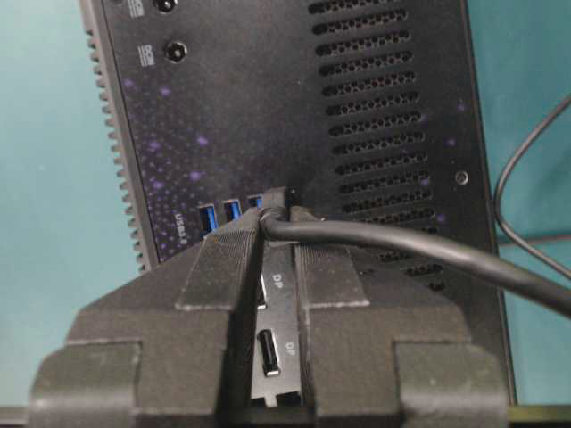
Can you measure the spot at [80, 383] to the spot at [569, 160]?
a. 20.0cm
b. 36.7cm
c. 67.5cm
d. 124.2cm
b.
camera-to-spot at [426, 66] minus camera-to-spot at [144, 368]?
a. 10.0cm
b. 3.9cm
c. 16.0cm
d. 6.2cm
a.
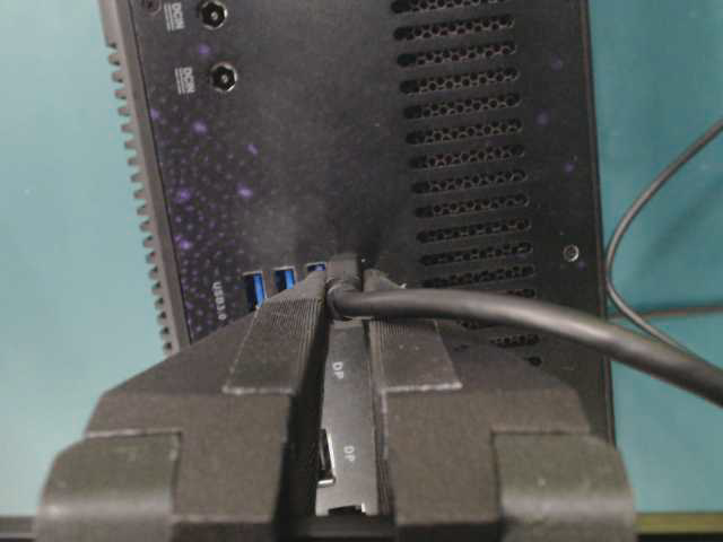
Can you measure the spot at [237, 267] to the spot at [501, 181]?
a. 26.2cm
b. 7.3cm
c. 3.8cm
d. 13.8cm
b.
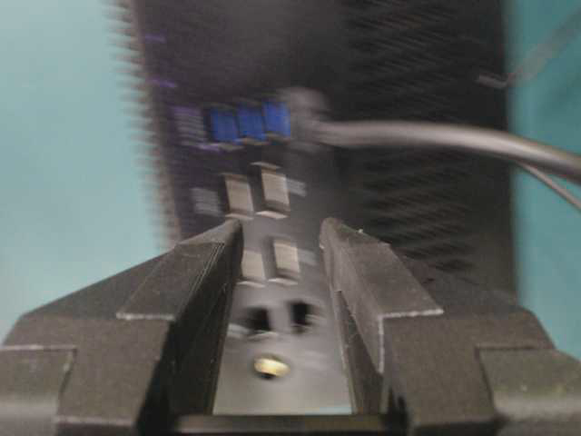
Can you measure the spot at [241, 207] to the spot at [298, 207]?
1.9cm
